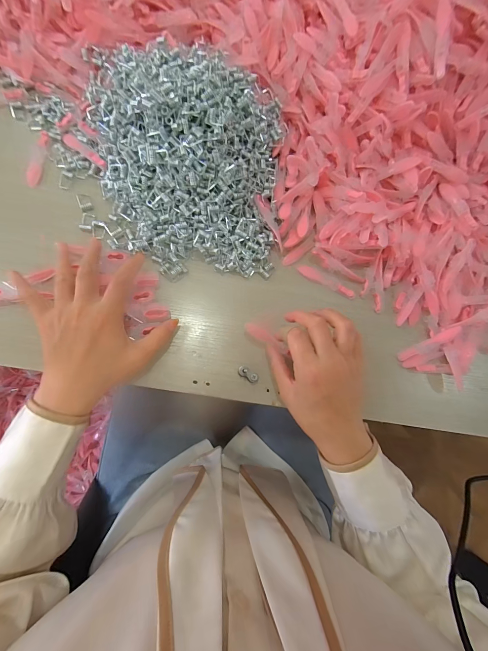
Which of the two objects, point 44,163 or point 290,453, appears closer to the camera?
point 44,163

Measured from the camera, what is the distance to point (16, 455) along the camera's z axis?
0.819 feet

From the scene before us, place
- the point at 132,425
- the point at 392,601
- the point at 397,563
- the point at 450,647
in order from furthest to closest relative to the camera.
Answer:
the point at 132,425 → the point at 397,563 → the point at 392,601 → the point at 450,647

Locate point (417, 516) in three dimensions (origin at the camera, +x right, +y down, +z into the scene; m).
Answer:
(0.178, 0.196, 0.295)

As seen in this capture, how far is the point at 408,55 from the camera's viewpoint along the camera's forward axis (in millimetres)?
353

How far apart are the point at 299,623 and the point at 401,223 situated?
40.7 centimetres

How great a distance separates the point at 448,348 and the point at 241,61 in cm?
46.9

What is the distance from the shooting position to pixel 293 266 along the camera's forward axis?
374 millimetres

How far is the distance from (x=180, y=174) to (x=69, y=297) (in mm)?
185

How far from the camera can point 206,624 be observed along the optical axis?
6.78 inches

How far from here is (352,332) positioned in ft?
0.907

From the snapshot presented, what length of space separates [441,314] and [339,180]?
216mm

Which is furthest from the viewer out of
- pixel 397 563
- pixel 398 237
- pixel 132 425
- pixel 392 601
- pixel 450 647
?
pixel 132 425

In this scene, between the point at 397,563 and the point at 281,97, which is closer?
the point at 397,563

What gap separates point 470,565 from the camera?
95.7 cm

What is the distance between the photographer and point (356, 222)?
1.183 ft

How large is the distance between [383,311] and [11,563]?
17.86 inches

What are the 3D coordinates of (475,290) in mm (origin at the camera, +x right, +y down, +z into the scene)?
(301, -46, 374)

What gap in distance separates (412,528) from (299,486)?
20.3 cm

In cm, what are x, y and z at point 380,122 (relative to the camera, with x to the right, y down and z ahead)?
(16.9, -25.2, 35.6)

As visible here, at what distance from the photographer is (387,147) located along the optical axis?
37.9 cm

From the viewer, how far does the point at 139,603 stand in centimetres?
18.6

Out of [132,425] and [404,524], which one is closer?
[404,524]
